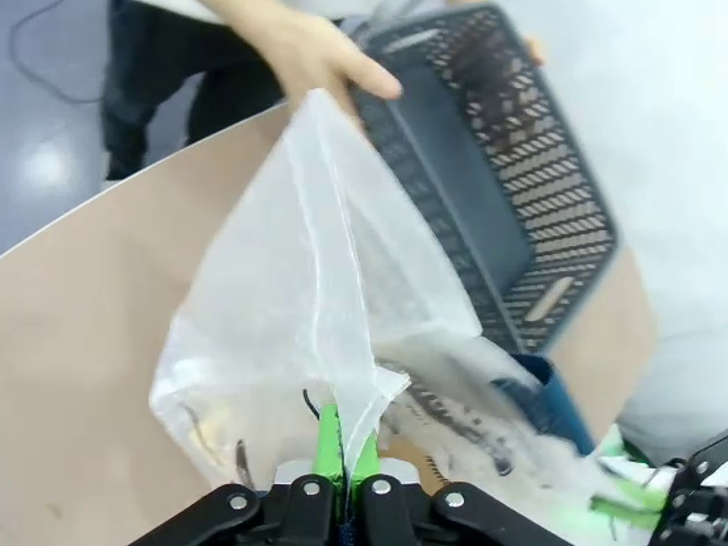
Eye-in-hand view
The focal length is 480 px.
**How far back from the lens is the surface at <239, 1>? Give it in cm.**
30.1cm.

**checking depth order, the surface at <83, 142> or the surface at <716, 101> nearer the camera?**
The surface at <716, 101>.

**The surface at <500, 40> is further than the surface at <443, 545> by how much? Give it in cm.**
35.2cm.

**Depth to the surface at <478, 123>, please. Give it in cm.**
53.9cm.

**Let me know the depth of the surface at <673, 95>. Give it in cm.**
91.9cm.

